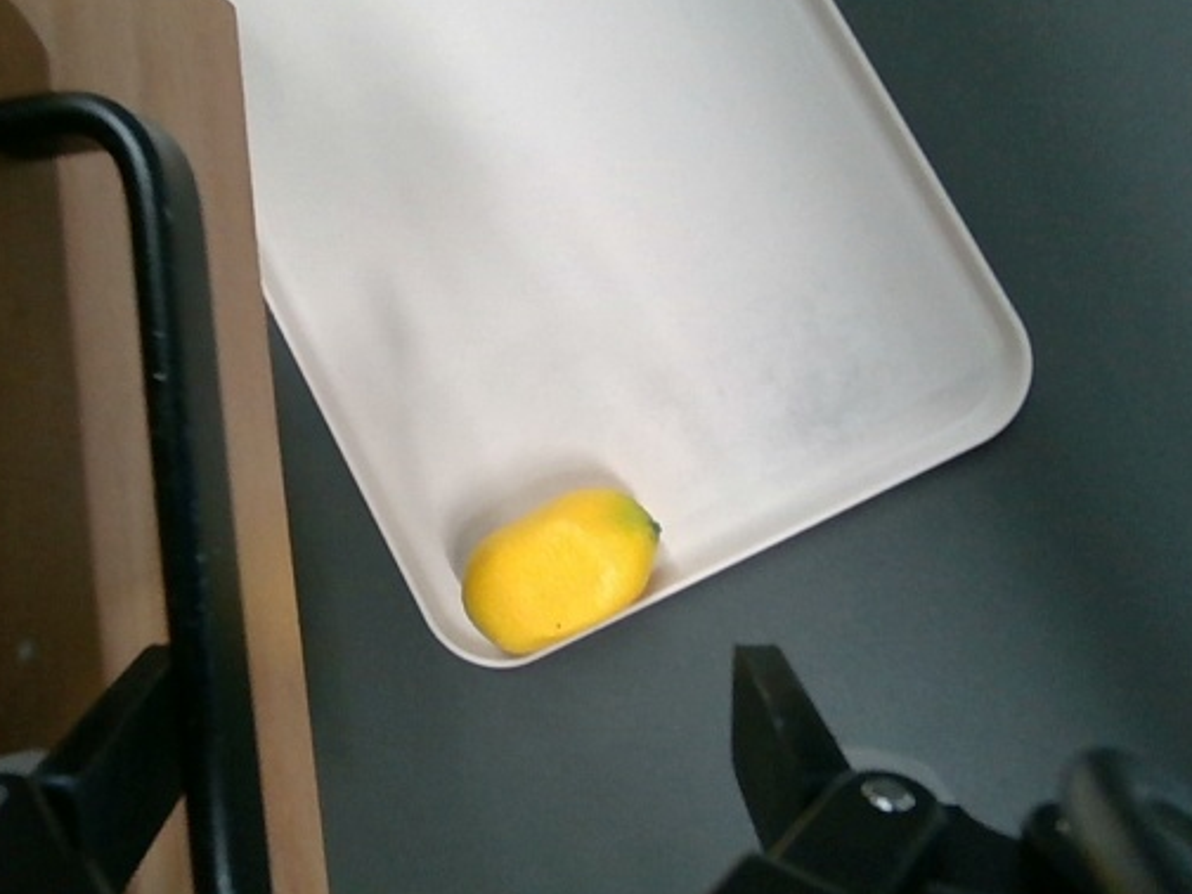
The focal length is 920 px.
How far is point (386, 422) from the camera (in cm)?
40.9
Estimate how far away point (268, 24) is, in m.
0.419
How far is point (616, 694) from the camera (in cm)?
39.1
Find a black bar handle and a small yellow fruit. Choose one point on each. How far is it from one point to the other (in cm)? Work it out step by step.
Black bar handle: pixel (183, 467), depth ~ 13.4 cm
Small yellow fruit: pixel (559, 568), depth ~ 35.1 cm
Offset in the image plane ~ 9.5 cm
Depth offset = 35.1 - 13.4 = 21.7 cm
Straight-line distance = sqrt(offset in the image plane**2 + depth offset**2) = sqrt(9.5**2 + 21.7**2) = 23.7 cm
